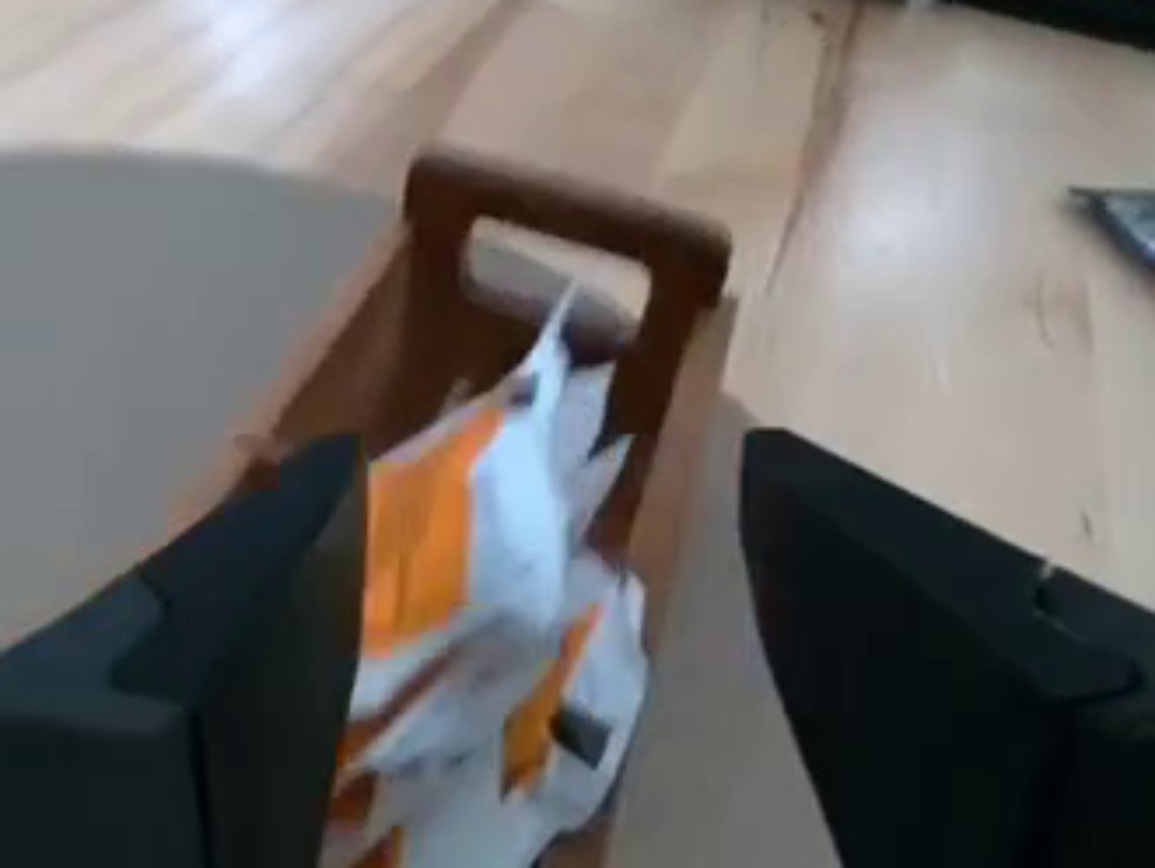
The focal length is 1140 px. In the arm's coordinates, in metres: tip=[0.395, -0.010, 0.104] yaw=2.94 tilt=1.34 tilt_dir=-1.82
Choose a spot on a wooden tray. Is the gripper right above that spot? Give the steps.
Wooden tray: at (561, 225)
Spot straight below the gripper: (482, 765)
Error right in the image ≈ 0.019 m
Error up in the image ≈ 0.123 m
Image right, in the arm's axes = (cos(yaw), sin(yaw)) = (cos(2.94), sin(2.94)) = (-0.980, 0.200)
Image up, in the arm's axes = (-sin(yaw), cos(yaw)) = (-0.200, -0.980)
Move = error right × image right + error up × image up = 0.019 × (-0.980, 0.200) + 0.123 × (-0.200, -0.980) = (-0.043, -0.117) m
Goal = tip + move = (0.395, -0.010) + (-0.043, -0.117) = (0.352, -0.127) m
Distance to move = √((-0.043)² + (-0.117)²) = 0.125 m
Lined up (within 0.02 m)? 0.125 ≥ 0.02, so no
